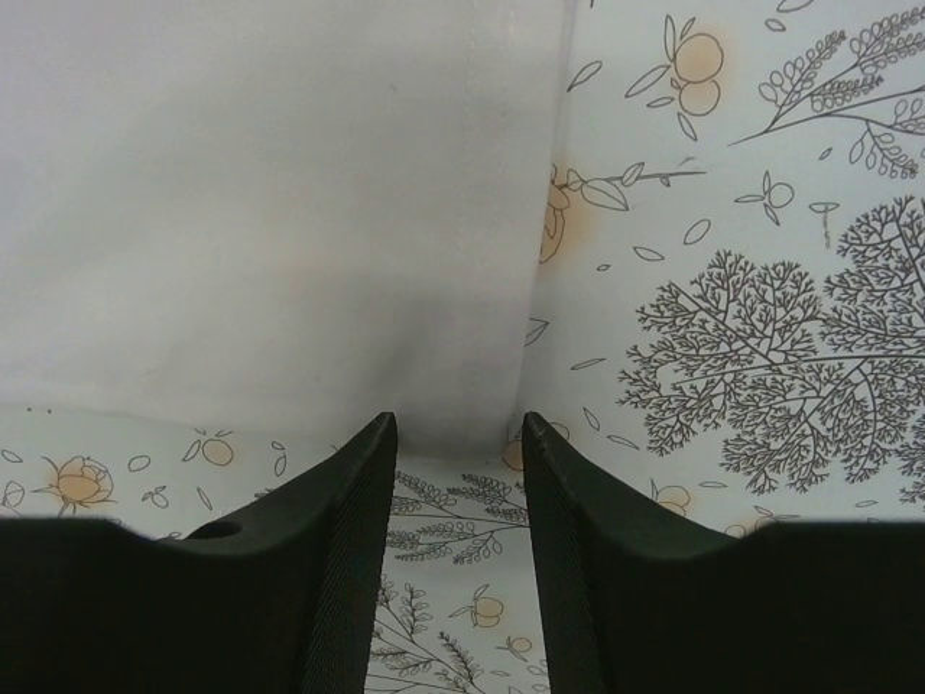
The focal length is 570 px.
**Range to the white fabric located at (270, 203)?
A) 6 cm
B) 14 cm**
B

**The white fabric located at (270, 203) sideways from the fingers: how far?
A) 5 cm left
B) 5 cm right**
A

